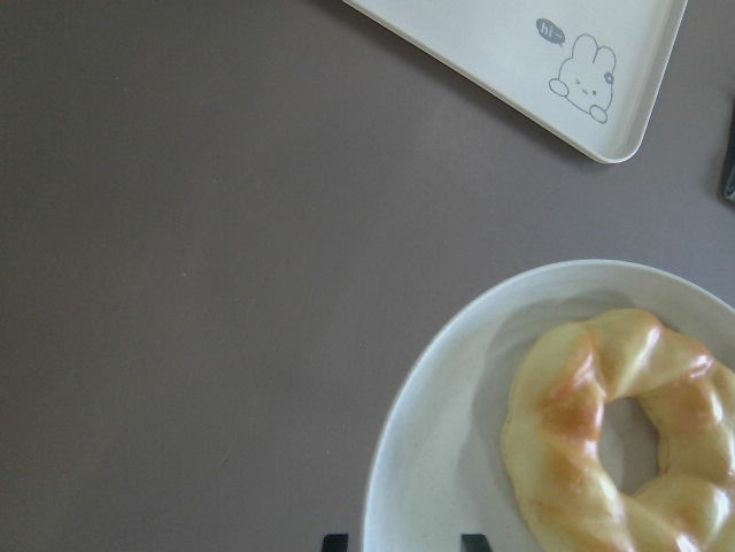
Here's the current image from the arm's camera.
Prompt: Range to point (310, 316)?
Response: 13.6 inches

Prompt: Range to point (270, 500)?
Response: 13.0 inches

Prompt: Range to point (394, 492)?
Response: 7.6 inches

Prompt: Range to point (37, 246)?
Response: 11.7 inches

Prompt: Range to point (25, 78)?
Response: 11.8 inches

